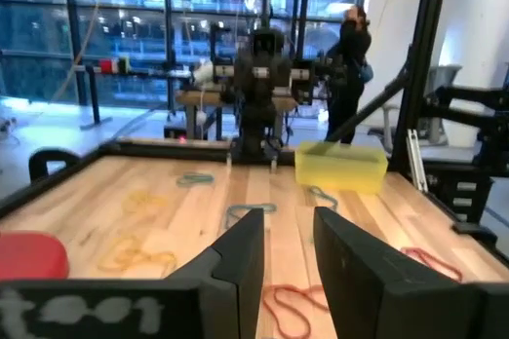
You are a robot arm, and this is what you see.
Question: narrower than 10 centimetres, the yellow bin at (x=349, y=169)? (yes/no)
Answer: no

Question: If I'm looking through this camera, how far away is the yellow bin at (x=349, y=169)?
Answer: 0.638 metres

